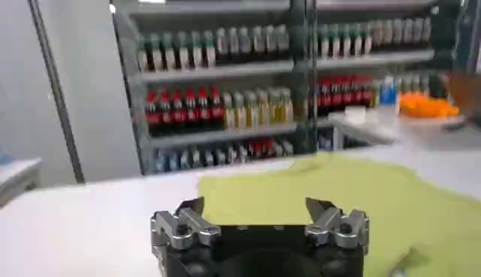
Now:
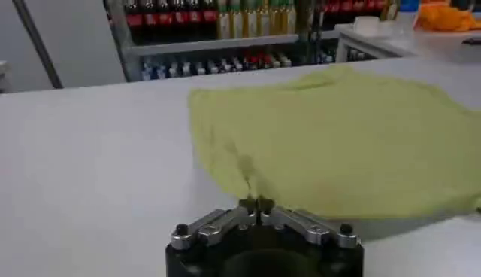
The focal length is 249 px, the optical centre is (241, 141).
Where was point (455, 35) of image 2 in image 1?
[435, 122]
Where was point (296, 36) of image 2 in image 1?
[295, 125]
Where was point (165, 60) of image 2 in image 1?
[178, 148]
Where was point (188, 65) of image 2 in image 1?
[198, 153]
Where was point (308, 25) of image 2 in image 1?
[304, 115]
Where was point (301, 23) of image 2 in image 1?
[298, 114]
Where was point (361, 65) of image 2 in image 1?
[350, 153]
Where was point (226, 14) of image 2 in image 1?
[232, 111]
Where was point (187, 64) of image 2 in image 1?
[197, 152]
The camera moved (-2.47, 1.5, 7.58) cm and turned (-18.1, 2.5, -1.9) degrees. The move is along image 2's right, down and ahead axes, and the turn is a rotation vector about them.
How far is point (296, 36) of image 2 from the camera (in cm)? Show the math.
In image 1: (295, 125)
Lens distortion: small
Without the rotation = (295, 125) rotated by (18.1, -2.5, 1.9) degrees = (289, 44)
Parallax in y = 44 - 36 = 8 px, too small to triangulate
Estimated depth ~ 135.9 cm
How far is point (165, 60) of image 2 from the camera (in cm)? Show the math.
In image 1: (178, 148)
Lens distortion: small
Without the rotation = (178, 148) rotated by (18.1, -2.5, 1.9) degrees = (164, 64)
Parallax in y = 64 - 60 = 4 px, too small to triangulate
Estimated depth ~ 149.9 cm
